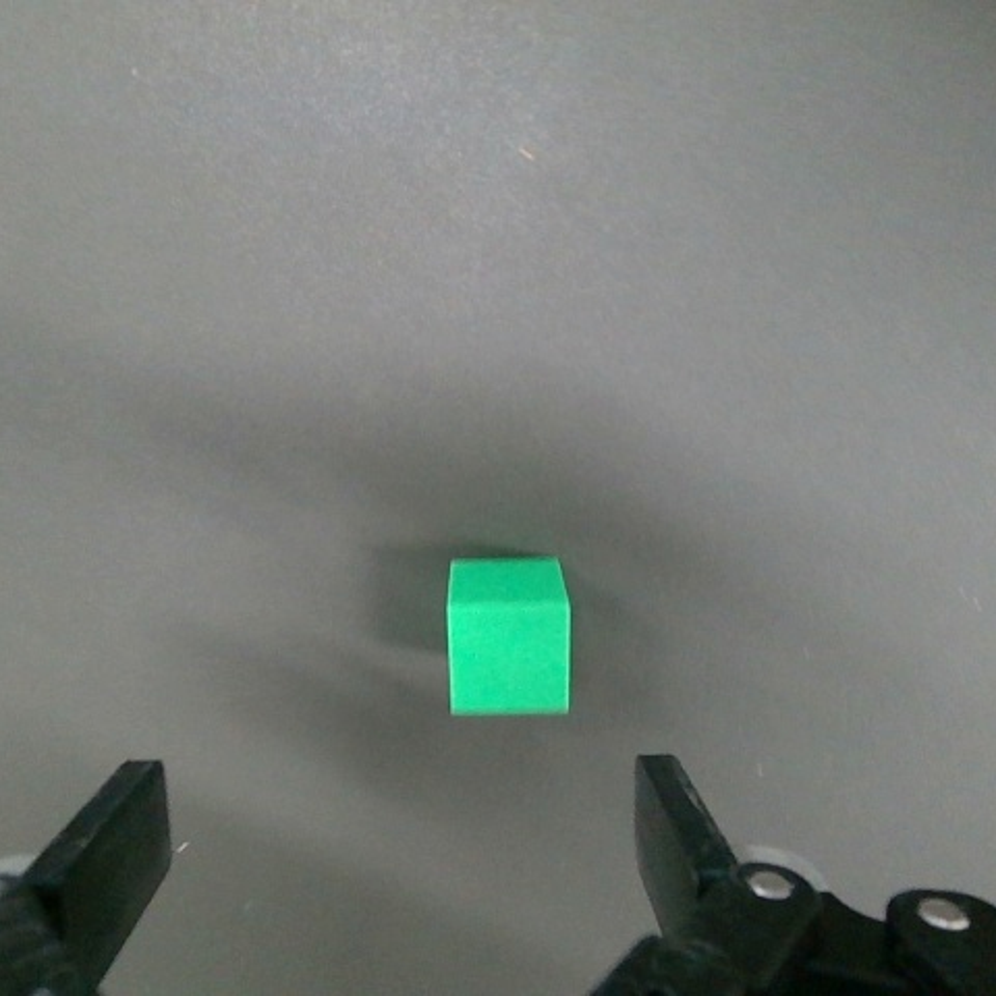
Query: Side offset from my fingertips to the green cube at pixel (511, 627)? Tell me briefly.
Result: 3 cm to the right or so.
Query: how much further forward from the fingertips to the green cube at pixel (511, 627)
Tell me briefly.
Result: About 7 cm along the axis.
